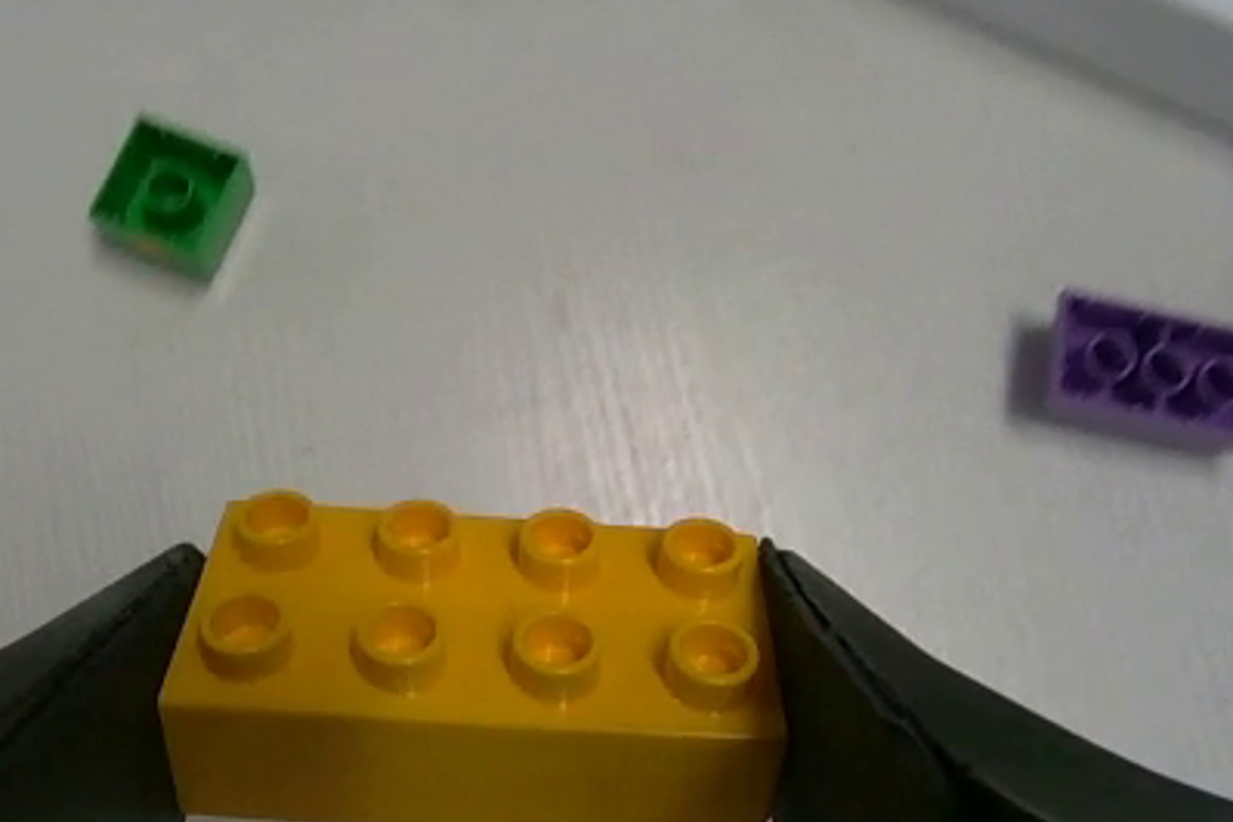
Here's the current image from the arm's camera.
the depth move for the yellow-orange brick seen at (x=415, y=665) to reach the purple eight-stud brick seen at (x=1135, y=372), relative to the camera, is farther
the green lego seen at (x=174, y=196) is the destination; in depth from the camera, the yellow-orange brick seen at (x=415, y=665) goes farther
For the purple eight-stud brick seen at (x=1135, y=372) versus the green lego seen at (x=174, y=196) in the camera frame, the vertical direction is down.
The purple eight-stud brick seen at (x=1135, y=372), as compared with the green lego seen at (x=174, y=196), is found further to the right in the image.
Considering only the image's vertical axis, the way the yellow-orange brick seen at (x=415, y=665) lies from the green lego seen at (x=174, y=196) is down.
